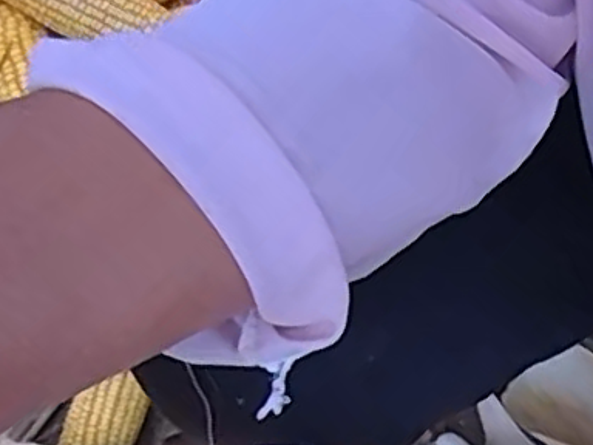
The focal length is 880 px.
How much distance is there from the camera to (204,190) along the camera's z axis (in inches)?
7.96

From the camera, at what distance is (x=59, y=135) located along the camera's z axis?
192mm

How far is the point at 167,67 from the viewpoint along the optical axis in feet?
0.720

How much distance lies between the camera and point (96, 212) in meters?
0.188

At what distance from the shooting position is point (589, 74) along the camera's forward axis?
28.1 centimetres

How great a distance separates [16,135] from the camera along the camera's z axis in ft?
0.623

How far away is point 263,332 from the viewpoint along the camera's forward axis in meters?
0.243
